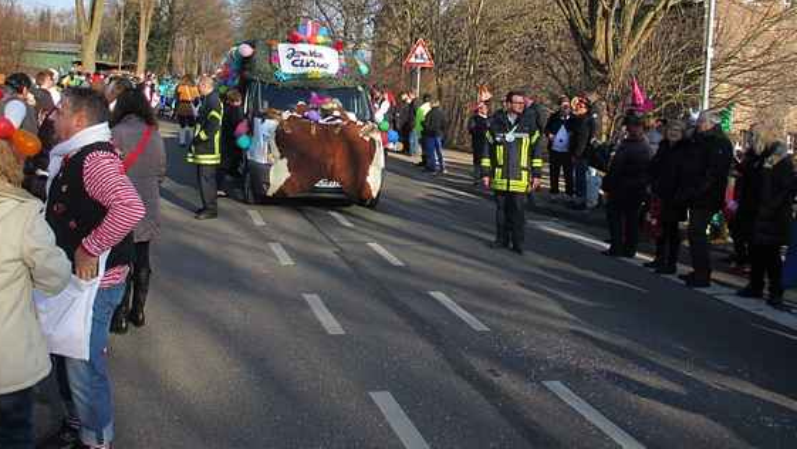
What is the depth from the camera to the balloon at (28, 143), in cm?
354.2
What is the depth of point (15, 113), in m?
7.252
